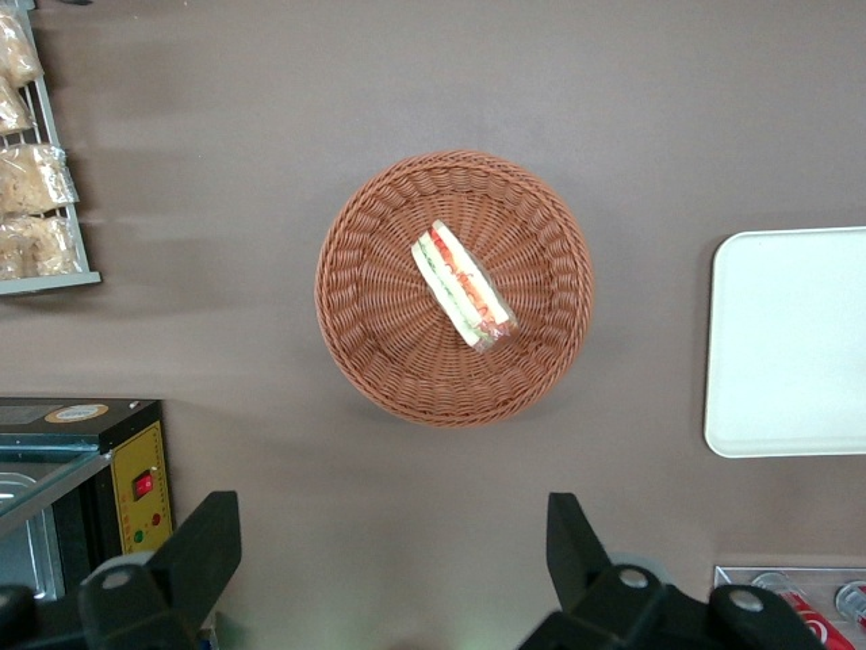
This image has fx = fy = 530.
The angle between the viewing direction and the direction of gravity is 10°.
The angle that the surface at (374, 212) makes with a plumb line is 33°.
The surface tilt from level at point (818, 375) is 0°.
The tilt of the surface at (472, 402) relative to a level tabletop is 52°.
